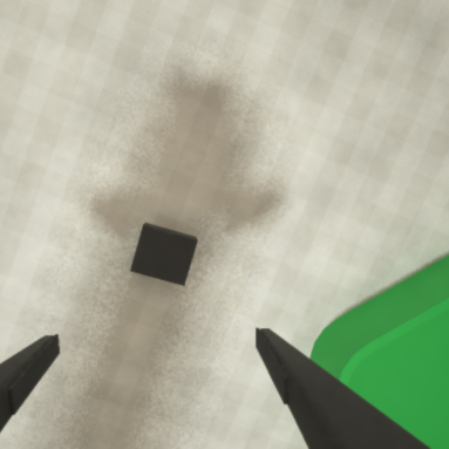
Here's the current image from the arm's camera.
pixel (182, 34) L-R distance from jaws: 12 mm right
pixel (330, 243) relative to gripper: 137 mm right / 16 mm up / 126 mm forward
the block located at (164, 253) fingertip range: 104 mm
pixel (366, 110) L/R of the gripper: right
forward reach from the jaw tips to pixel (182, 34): 127 mm
